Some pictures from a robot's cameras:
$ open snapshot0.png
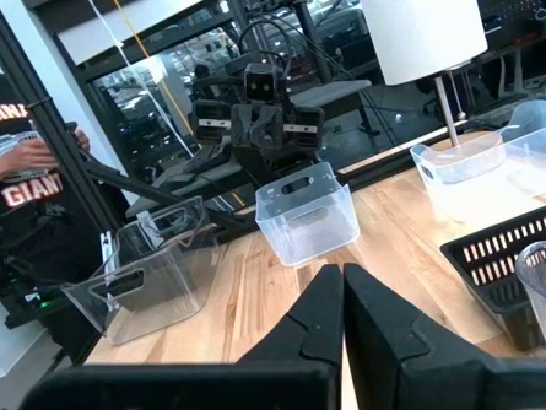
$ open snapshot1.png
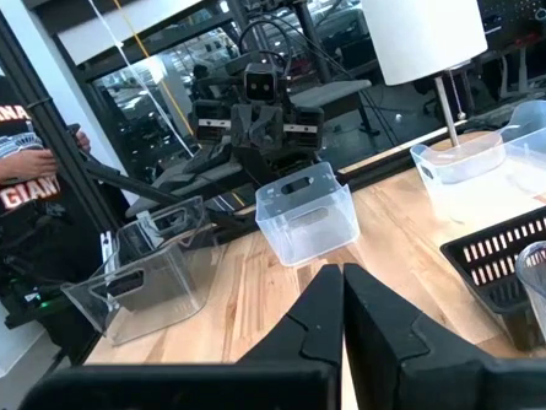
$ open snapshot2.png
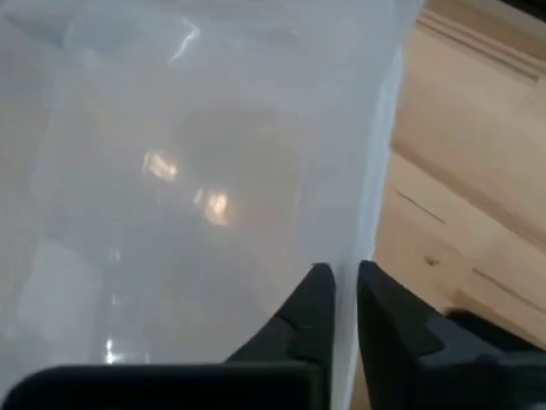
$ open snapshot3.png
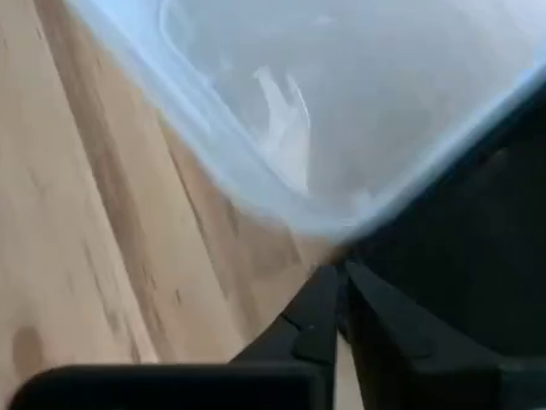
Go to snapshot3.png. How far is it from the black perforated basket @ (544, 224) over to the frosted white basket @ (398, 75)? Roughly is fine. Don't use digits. eleven centimetres
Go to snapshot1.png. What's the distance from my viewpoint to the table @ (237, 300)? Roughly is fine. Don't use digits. fifty-five centimetres
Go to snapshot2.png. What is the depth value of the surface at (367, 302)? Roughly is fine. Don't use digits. eight centimetres
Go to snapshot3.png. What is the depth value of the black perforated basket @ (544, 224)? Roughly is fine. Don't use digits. eighteen centimetres
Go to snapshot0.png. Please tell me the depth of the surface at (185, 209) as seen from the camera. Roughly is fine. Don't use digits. seventy-seven centimetres
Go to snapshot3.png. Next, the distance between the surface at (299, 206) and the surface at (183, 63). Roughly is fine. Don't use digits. ten centimetres
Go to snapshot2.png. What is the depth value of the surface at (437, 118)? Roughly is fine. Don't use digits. nineteen centimetres
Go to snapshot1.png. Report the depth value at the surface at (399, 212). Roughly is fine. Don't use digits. fifty-nine centimetres
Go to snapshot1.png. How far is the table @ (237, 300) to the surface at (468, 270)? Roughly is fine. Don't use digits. thirty-one centimetres
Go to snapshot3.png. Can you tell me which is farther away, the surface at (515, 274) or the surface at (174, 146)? the surface at (174, 146)
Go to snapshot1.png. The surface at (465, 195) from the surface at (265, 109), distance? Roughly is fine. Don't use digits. thirty-one centimetres
